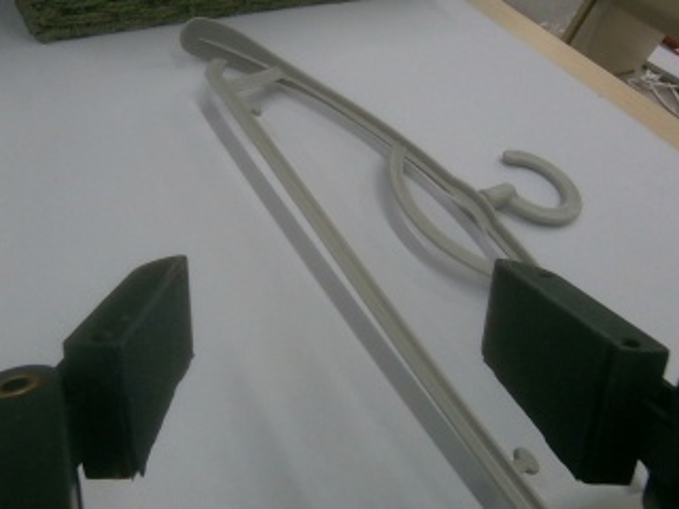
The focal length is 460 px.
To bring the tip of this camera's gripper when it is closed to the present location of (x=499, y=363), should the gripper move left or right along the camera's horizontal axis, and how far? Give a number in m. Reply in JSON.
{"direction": "right", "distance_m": 0.036}

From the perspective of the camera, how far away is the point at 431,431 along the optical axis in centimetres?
19.4

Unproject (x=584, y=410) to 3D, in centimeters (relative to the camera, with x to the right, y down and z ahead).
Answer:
(3.9, 2.5, 7.8)

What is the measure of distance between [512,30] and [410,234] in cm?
34.4

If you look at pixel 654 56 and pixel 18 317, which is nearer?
pixel 18 317

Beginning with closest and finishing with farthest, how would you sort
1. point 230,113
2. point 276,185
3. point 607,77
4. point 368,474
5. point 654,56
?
point 368,474 → point 276,185 → point 230,113 → point 607,77 → point 654,56

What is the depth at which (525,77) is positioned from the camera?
0.40m

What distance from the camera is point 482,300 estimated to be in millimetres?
243

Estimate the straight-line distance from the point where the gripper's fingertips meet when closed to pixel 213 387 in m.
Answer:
0.10

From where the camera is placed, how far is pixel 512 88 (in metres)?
0.39

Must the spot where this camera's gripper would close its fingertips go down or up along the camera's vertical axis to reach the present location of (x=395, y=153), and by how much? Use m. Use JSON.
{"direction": "up", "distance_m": 0.071}

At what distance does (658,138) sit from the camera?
0.38m

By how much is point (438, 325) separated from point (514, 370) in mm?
133

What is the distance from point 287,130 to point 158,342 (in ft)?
0.78

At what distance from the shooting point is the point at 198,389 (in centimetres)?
18.4

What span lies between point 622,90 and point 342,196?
0.35 metres

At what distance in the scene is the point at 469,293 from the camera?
9.60 inches

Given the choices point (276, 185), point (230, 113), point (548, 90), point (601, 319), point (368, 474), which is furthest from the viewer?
point (548, 90)

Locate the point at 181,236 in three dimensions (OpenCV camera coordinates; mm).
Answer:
(-81, -9, 229)

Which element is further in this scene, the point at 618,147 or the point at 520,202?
the point at 618,147

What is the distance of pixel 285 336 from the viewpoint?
0.680 ft

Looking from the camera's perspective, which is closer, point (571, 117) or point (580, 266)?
point (580, 266)

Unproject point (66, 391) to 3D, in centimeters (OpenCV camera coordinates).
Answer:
(-4.0, 2.0, 6.4)

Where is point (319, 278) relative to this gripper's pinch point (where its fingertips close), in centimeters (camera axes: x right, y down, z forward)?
(-0.9, 0.3, 11.8)

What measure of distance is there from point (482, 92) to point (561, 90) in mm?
77

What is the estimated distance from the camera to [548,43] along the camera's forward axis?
495 millimetres

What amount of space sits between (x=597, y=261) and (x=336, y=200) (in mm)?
154
